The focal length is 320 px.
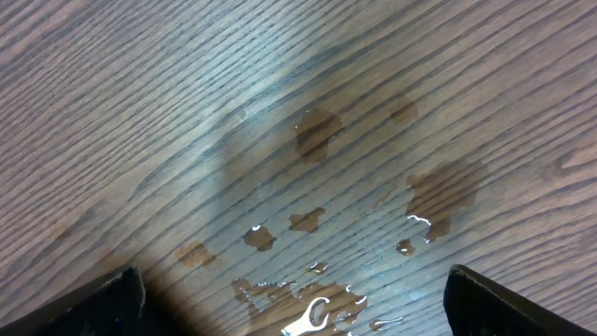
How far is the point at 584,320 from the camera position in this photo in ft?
0.66

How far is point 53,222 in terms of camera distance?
0.614ft

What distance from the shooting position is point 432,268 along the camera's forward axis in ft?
0.63

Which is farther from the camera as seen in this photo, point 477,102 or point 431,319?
point 431,319

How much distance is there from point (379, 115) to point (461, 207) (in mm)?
72

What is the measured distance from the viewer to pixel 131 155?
176 millimetres

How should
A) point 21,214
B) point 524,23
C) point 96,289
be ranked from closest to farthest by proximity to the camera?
point 96,289 < point 524,23 < point 21,214

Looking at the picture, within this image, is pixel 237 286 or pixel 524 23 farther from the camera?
pixel 237 286

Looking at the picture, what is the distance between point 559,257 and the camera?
190 mm

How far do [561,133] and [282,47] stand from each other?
156mm

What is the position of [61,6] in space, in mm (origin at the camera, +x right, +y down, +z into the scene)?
(-121, -83, 157)

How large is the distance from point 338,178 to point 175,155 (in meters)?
0.09

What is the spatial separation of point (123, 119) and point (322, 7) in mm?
122

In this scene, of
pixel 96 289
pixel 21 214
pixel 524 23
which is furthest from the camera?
pixel 21 214

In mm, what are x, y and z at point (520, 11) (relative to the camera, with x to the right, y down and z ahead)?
(110, -78, 157)

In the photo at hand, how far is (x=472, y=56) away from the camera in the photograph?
0.531ft

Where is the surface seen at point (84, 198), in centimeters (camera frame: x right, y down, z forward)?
(-12.7, 1.8, 18.3)

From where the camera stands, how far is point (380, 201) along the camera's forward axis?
18.1 centimetres

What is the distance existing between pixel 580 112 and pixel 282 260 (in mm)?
182

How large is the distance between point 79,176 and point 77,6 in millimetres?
92

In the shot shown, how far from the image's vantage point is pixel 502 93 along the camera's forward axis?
16.6 centimetres

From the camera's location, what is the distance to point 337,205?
182 millimetres

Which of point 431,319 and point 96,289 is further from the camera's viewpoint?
point 431,319
